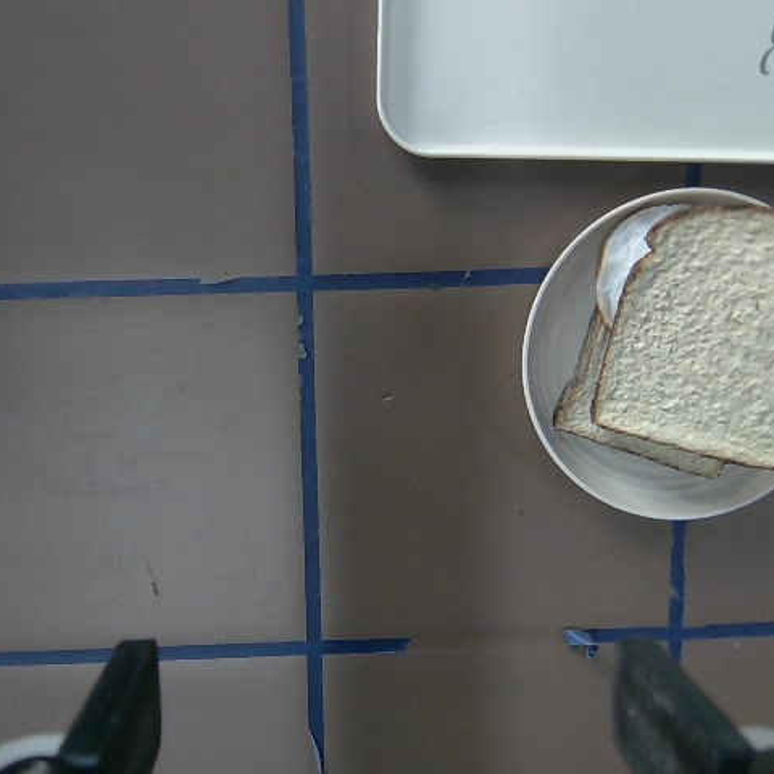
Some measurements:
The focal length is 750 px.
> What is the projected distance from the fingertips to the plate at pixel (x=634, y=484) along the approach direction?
31.2 cm
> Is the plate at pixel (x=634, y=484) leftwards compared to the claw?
No
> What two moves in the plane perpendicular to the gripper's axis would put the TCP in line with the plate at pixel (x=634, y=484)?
18.3 cm right, then 3.8 cm down
